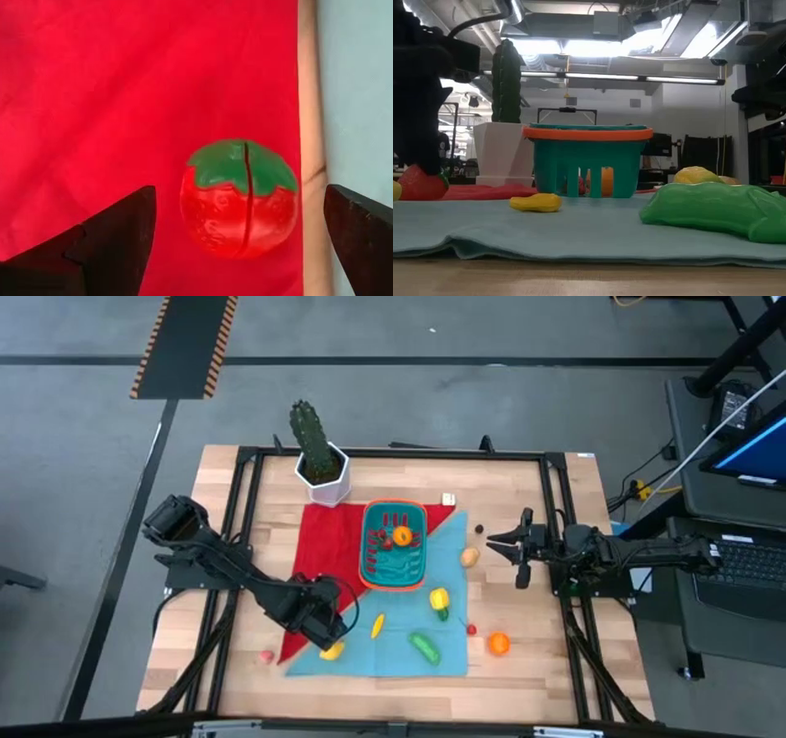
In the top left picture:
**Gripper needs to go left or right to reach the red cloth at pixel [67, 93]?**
Left

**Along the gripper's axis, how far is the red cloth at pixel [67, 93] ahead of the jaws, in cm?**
About 4.4 centimeters

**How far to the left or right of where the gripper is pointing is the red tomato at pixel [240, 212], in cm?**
Right: 0.2 centimeters

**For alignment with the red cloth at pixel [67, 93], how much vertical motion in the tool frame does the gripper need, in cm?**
Up: 2.9 centimeters

